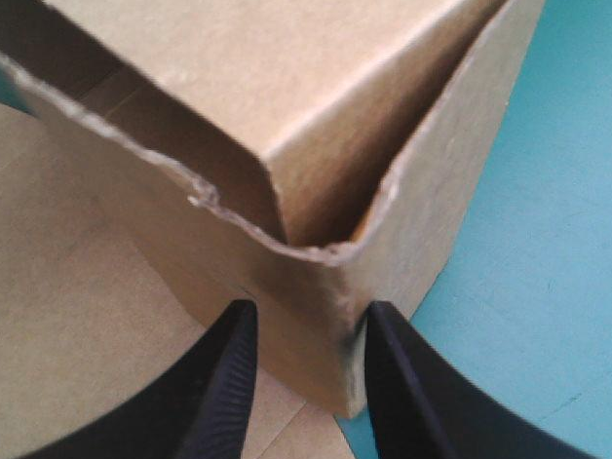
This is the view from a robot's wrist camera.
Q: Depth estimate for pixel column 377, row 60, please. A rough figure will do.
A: 85 millimeters
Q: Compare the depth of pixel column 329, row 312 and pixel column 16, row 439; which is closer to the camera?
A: pixel column 329, row 312
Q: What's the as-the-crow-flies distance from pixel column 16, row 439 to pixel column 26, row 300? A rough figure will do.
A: 78 millimeters
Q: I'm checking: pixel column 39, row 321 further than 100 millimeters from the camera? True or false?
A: true
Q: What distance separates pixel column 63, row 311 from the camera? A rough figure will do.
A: 292 millimeters
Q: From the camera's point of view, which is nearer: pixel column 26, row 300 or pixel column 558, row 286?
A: pixel column 558, row 286
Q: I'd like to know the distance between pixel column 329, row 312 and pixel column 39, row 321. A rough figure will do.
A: 248 millimeters
